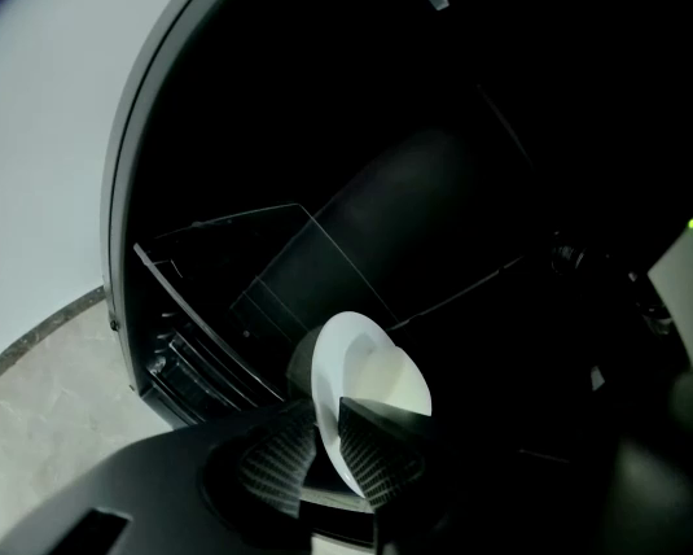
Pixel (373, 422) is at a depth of 6.6 centimetres.
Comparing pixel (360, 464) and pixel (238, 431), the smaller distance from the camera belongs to pixel (238, 431).
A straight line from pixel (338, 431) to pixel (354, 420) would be 2.3 centimetres long.
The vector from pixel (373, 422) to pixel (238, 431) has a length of 5.1 centimetres.
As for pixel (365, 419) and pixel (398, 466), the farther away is pixel (365, 419).
